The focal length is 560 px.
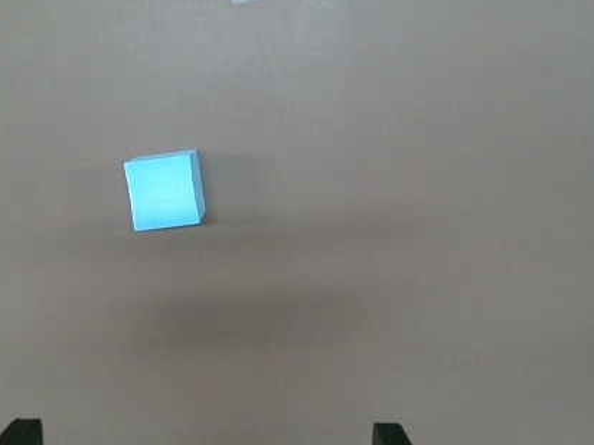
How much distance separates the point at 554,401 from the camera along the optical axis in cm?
61.2

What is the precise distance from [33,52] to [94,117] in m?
0.08

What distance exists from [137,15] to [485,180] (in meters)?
0.36

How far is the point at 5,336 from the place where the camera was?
0.55 meters

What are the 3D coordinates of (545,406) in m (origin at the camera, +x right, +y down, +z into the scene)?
(0.261, 0.195, 0.613)

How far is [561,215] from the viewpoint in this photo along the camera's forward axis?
56.8 cm

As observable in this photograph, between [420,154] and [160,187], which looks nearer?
[160,187]

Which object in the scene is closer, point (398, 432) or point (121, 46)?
point (398, 432)

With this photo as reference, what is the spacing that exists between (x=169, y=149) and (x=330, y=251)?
0.19m

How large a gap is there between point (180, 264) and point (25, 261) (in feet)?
0.51

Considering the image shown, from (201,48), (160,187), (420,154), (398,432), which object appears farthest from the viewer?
(420,154)

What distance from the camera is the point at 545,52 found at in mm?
532

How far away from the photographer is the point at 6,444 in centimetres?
12.7

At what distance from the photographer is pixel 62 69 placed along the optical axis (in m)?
0.50

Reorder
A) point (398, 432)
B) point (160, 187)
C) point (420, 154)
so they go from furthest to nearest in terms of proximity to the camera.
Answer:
point (420, 154) > point (160, 187) > point (398, 432)

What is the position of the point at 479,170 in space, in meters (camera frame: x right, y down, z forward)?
(0.173, -0.050, 0.552)

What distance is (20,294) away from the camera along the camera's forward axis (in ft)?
1.78

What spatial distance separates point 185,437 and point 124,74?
1.248 ft

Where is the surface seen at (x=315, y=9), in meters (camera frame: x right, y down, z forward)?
(0.015, -0.193, 0.507)

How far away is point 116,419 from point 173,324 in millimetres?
127

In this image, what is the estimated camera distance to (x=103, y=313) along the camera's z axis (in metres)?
0.55

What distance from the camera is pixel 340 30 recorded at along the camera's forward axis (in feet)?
1.68

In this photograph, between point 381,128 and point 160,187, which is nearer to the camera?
point 160,187
